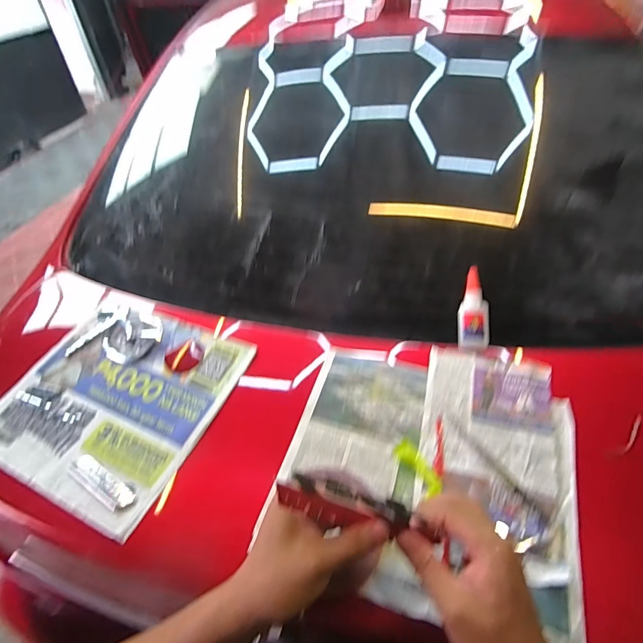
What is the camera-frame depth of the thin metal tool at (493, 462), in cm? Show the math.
Edge pixels: (445, 415), (552, 514)
Real size across the line of sight ≈ 16.6 cm
Size in pixels = √((552 - 445)² + (514 - 415)²) = 146 px
Focal length ≈ 400 px
Depth = focal length · real size / size in pixels = 400 · 16.6 / 146 = 45.5 cm
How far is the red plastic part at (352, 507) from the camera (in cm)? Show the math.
Edge pixels: (276, 493), (448, 539)
Real size across the line of sight ≈ 14.9 cm
Size in pixels = √((448 - 276)² + (539 - 493)²) = 178 px
Depth = focal length · real size / size in pixels = 400 · 14.9 / 178 = 33.5 cm
